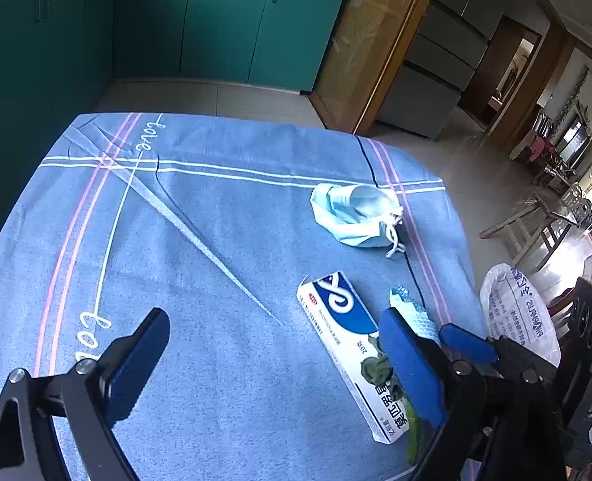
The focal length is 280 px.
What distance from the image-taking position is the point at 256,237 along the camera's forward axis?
0.780ft

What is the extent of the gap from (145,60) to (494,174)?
9.840ft

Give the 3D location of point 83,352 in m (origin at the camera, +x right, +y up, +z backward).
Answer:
(-0.142, -0.078, -0.133)

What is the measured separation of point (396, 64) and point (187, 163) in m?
1.16

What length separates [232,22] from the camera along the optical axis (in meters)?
1.12

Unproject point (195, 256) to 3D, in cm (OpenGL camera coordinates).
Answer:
(-8.0, -1.3, -20.8)

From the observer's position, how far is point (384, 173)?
0.35 m

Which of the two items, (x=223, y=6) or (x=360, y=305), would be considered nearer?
(x=360, y=305)

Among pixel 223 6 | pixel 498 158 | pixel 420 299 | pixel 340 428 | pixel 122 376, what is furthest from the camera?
pixel 498 158

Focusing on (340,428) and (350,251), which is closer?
(340,428)

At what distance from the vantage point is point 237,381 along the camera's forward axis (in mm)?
162

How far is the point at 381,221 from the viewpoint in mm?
238

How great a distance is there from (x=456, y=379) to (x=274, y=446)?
0.13 m

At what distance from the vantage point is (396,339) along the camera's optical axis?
3.87 inches

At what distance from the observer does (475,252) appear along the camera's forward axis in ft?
3.94

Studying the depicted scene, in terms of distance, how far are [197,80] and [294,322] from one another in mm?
1656

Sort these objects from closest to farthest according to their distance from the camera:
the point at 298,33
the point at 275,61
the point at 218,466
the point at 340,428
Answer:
the point at 218,466 → the point at 340,428 → the point at 298,33 → the point at 275,61

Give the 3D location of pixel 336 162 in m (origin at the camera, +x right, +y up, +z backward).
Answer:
(0.053, 0.101, -0.346)

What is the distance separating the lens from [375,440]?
15.8 cm

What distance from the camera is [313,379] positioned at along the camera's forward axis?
0.18 meters

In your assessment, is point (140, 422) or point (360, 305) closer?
point (140, 422)

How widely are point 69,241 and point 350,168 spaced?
33.0cm

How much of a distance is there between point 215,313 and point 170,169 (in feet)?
0.52
